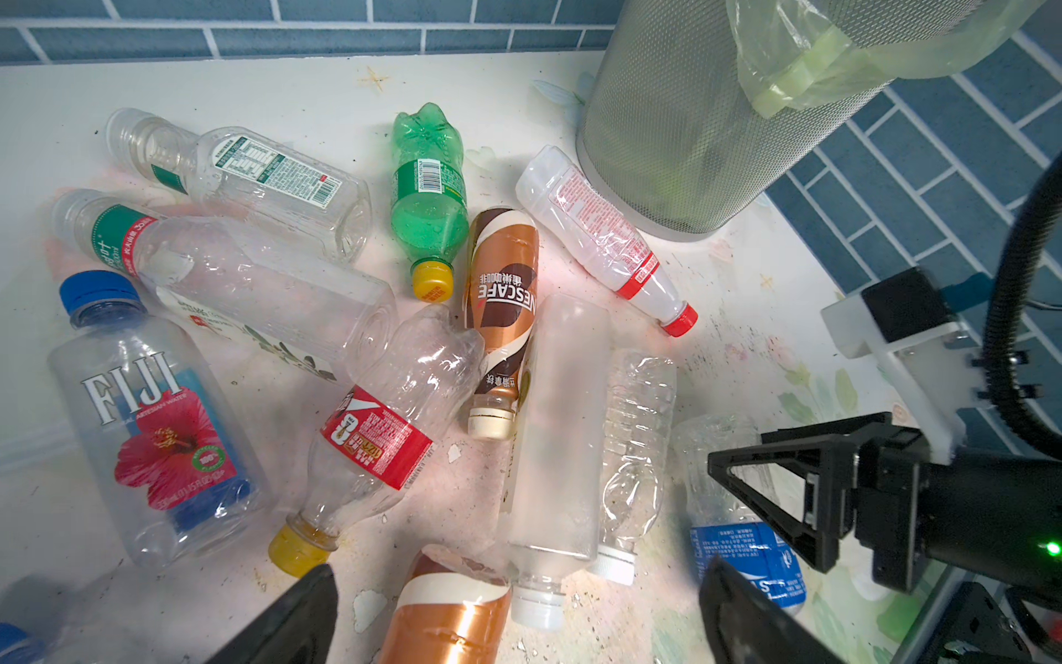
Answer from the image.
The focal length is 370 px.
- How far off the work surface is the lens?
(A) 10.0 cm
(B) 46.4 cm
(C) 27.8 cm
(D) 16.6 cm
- C
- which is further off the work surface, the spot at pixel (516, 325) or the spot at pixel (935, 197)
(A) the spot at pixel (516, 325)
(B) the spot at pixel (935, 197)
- B
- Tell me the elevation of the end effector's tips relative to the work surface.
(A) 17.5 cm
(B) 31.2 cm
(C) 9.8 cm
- A
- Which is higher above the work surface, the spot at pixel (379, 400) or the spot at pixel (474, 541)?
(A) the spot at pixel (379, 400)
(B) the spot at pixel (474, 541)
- A
